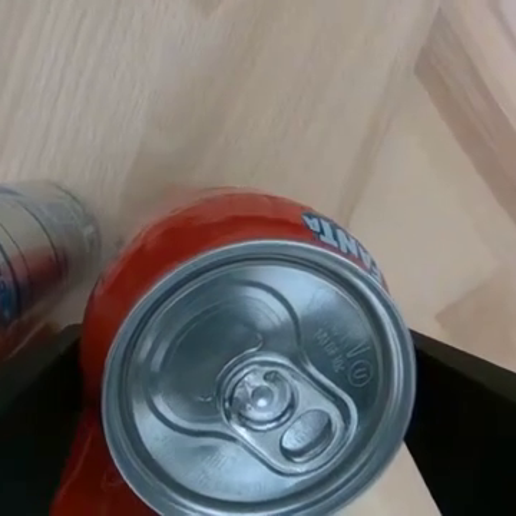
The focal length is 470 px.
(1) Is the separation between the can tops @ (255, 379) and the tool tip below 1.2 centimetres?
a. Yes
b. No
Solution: b
